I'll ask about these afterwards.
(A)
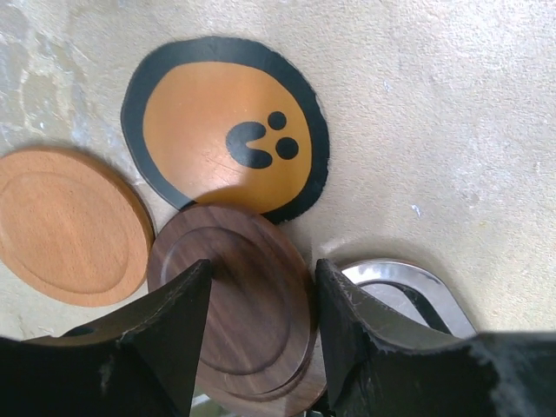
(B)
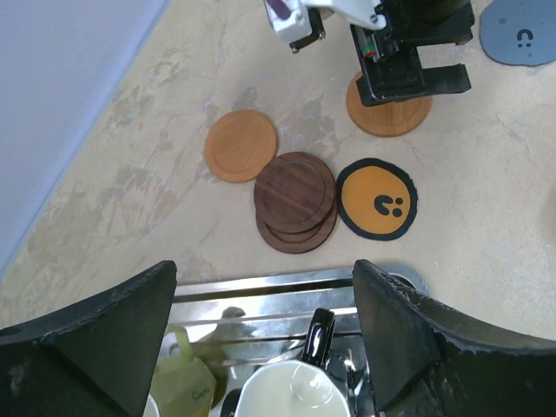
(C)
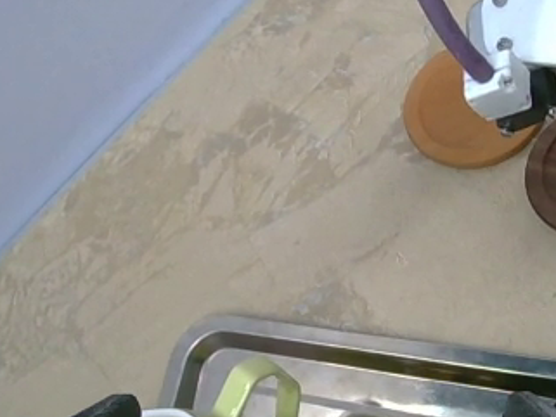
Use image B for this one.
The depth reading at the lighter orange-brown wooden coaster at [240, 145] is three hundred ninety-eight millimetres.
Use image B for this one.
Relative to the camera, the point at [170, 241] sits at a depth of four hundred five millimetres.
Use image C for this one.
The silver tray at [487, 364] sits three hundred fifty-five millimetres from the camera.
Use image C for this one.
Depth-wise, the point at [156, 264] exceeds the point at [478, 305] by one hundred nineteen millimetres.
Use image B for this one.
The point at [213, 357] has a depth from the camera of three hundred sixty-seven millimetres.
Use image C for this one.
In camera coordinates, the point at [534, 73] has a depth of two hundred forty-two millimetres.
